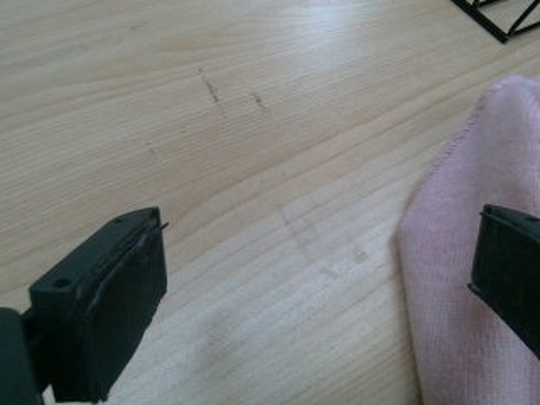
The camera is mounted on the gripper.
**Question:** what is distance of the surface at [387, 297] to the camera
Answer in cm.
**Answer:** 15.4 cm

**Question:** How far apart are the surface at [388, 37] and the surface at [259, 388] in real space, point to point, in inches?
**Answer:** 8.5 in

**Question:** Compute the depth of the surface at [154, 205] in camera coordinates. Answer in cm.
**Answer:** 17.6 cm

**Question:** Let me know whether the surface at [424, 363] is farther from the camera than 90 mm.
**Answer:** yes

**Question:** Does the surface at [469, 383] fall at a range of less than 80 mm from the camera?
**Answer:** no

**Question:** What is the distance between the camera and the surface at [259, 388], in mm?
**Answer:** 138 mm

